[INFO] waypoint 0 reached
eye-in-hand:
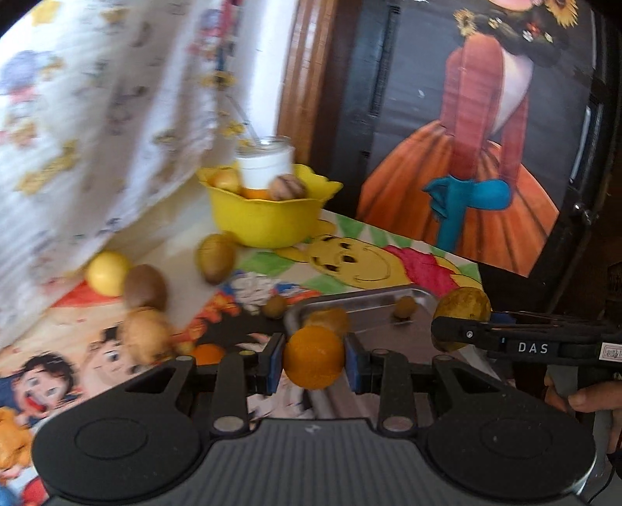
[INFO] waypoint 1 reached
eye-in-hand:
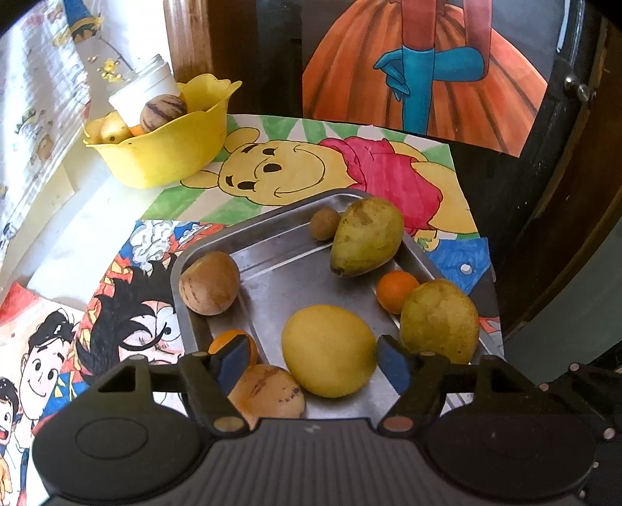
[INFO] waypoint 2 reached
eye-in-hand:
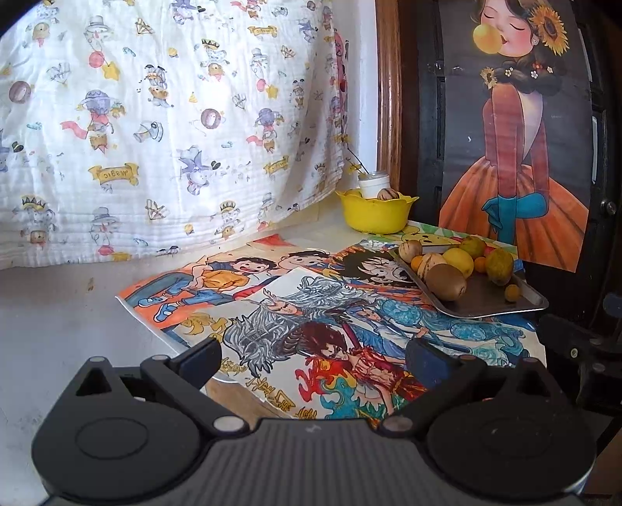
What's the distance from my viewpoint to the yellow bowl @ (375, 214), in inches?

26.2 in

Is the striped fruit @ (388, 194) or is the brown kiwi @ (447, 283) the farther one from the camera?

The striped fruit

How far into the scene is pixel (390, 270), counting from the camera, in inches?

19.4 in

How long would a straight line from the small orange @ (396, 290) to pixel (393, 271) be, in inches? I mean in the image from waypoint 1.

0.6 in

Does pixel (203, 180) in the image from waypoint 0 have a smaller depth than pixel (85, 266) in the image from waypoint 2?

No

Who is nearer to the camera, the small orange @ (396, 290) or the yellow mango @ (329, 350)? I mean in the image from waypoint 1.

The yellow mango

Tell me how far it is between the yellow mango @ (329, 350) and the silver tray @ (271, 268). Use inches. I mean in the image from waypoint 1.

4.6 in

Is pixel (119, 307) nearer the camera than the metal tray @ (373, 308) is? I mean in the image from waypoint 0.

Yes

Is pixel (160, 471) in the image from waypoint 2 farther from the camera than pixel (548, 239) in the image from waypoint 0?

No

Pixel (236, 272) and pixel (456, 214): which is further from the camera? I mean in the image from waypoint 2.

Pixel (456, 214)

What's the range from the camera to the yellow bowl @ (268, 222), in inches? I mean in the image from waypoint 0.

14.7 in

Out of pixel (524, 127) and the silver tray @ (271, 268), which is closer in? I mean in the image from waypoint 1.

The silver tray @ (271, 268)

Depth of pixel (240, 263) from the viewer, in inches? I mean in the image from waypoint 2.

19.5 in

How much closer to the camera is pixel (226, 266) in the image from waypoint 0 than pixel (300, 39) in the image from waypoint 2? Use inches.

5.1 in

